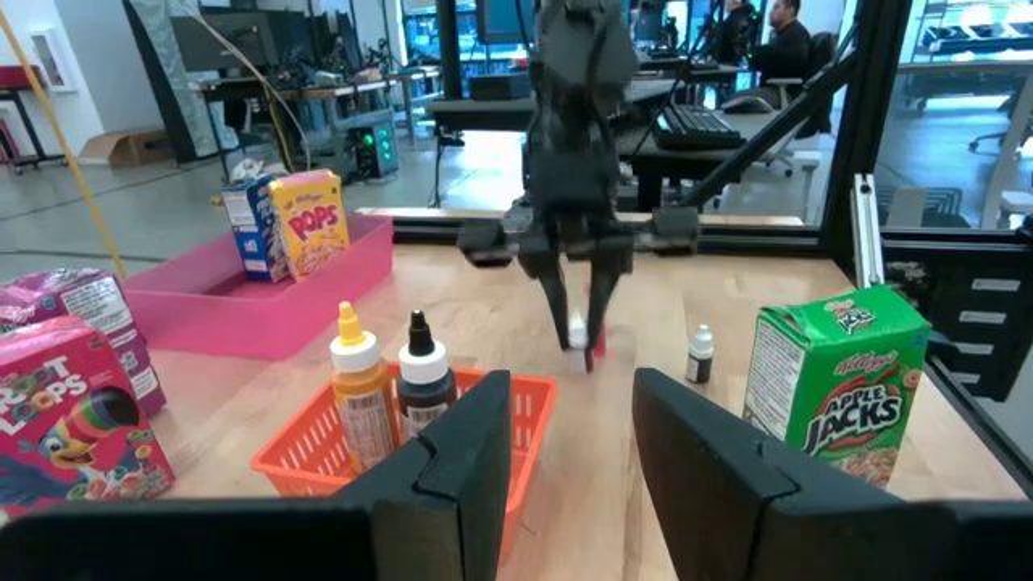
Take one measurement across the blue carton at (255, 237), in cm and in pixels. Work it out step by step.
True size ≈ 12.2 cm
Edges: (250, 179), (260, 279)
Apparent size = sqrt((260 - 250)^2 + (279 - 179)^2) = 100 px
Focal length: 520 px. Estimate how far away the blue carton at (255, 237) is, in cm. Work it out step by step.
Distance = focal length * true size / apparent size = 520 * 12.2 / 100 = 63.4 cm
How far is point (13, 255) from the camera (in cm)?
328.0
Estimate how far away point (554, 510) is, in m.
0.32
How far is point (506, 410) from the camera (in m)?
0.09
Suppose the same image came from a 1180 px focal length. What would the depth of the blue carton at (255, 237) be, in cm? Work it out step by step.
Distance = focal length * true size / apparent size = 1180 * 12.2 / 100 = 144.0 cm
